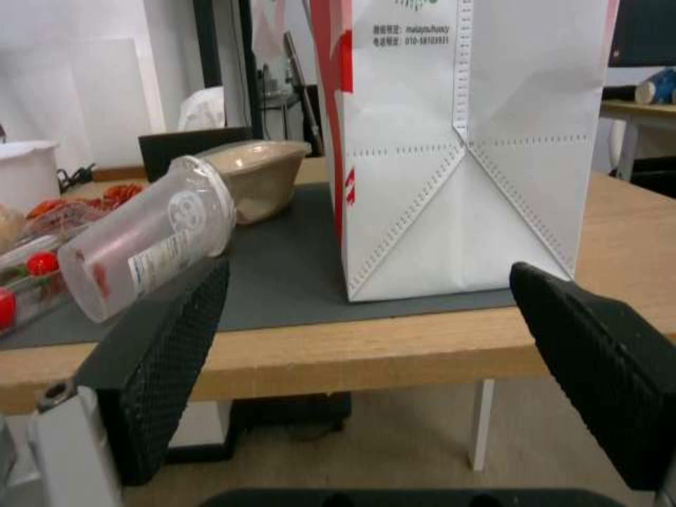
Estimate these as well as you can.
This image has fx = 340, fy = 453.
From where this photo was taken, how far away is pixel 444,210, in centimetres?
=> About 24.4 centimetres.
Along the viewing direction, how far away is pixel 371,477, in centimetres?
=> 101.1 centimetres, roughly.
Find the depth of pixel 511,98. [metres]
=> The camera is 0.227 metres from pixel 511,98.
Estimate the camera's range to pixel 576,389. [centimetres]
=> It's 8.9 centimetres away.
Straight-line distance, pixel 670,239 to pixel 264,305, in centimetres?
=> Estimated: 35.8 centimetres.
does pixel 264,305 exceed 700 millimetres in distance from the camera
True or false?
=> False.
